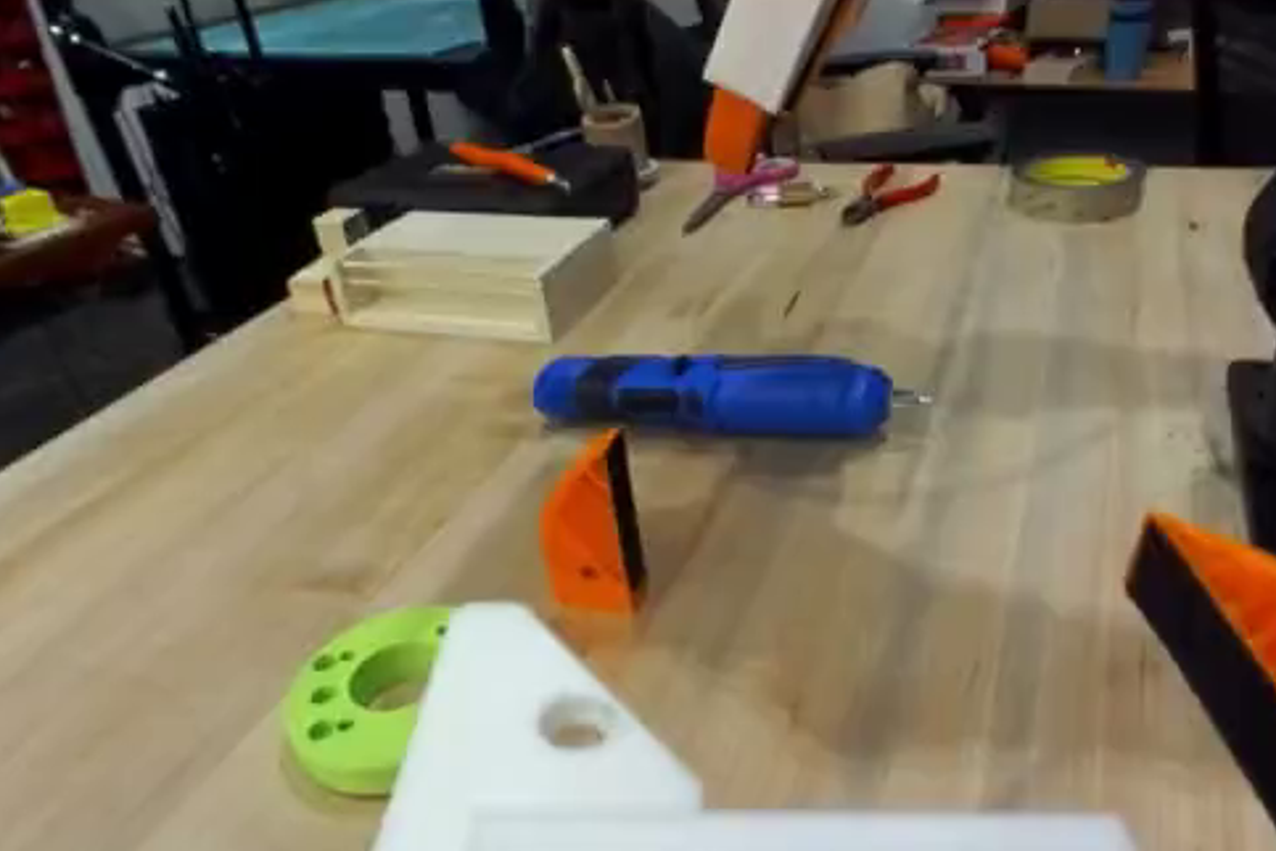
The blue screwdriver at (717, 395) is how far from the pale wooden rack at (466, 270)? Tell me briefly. About 266 millimetres, straight-line.
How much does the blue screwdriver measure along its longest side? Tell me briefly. My estimate is 206 millimetres.
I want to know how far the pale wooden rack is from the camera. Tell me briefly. Roughly 694 millimetres from the viewpoint.
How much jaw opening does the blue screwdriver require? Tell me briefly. 44 millimetres
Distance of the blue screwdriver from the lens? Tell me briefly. Somewhere near 526 millimetres.
